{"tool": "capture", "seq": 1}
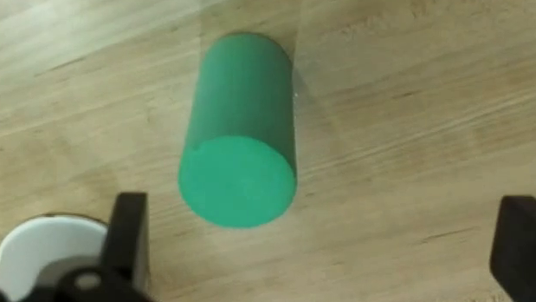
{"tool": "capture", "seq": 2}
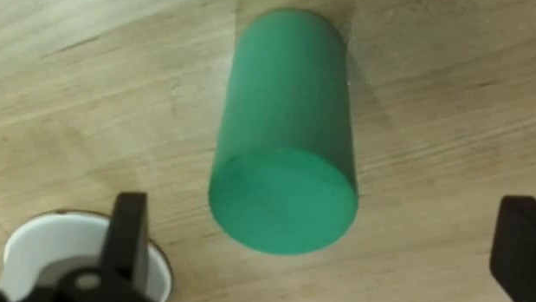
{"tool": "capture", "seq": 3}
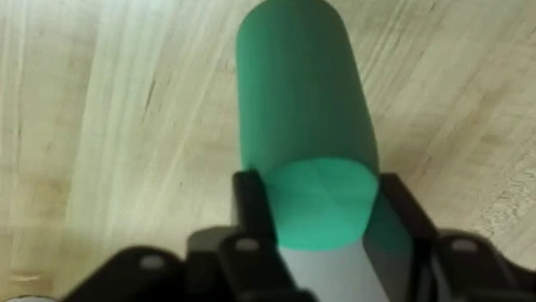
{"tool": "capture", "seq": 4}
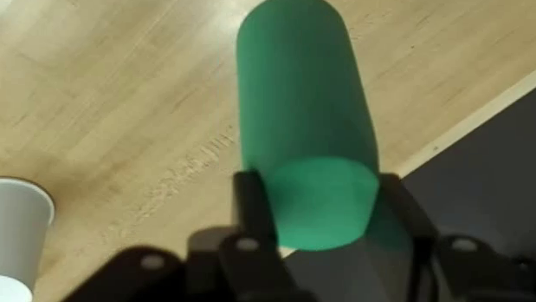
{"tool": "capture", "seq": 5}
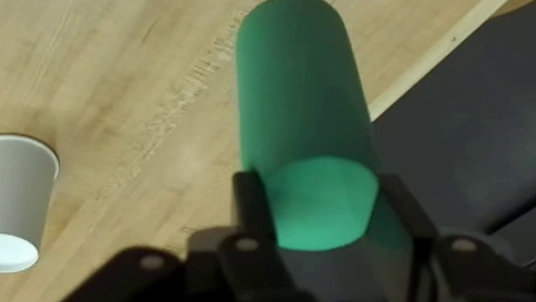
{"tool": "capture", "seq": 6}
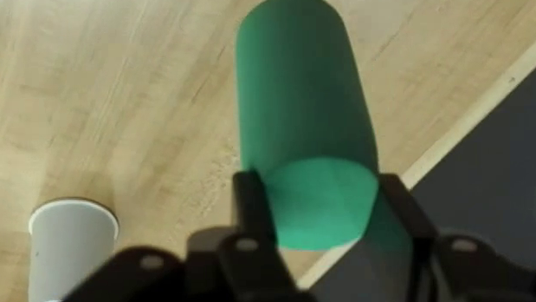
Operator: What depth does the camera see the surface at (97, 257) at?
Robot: 50.8 centimeters.
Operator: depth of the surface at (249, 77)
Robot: 19.0 centimeters.
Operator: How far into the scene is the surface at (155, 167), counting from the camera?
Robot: 50.9 centimeters.
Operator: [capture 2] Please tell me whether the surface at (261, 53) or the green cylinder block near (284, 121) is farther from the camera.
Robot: The surface at (261, 53).
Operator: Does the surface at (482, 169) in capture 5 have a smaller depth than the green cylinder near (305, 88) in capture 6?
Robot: No.
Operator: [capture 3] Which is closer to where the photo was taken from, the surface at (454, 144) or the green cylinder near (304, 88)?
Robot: The green cylinder near (304, 88).
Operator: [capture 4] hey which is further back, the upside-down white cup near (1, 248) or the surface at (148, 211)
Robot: The surface at (148, 211).
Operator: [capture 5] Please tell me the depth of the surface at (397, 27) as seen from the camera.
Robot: 47.7 centimeters.
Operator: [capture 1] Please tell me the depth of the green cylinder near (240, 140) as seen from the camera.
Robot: 19.0 centimeters.
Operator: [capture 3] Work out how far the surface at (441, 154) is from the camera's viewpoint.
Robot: 32.8 centimeters.
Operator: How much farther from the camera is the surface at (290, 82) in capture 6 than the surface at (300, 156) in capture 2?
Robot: 2.7 centimeters.
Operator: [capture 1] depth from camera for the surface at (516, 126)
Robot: 28.4 centimeters.
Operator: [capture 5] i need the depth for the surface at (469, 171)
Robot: 227.5 centimeters.
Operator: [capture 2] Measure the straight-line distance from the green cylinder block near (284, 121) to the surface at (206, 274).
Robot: 16.0 centimeters.
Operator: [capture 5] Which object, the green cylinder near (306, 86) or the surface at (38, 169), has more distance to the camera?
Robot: The surface at (38, 169).
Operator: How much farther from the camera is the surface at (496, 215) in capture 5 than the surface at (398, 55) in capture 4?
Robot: 201.8 centimeters.
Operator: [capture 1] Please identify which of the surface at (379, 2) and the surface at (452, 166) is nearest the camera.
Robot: The surface at (379, 2).
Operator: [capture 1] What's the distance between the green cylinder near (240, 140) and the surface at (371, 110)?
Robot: 10.6 centimeters.
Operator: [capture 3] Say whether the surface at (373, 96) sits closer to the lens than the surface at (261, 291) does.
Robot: No.
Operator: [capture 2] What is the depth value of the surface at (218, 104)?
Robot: 24.4 centimeters.
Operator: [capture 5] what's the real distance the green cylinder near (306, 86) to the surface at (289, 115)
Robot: 1.2 centimeters.
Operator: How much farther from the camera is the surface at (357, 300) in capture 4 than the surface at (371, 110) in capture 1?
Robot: 212.5 centimeters.
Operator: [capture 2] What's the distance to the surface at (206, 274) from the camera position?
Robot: 30.0 centimeters.
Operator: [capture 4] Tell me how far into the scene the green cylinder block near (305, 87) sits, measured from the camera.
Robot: 17.5 centimeters.
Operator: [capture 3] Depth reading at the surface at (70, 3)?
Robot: 25.4 centimeters.
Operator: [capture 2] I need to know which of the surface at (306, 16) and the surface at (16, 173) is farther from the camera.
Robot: The surface at (16, 173).
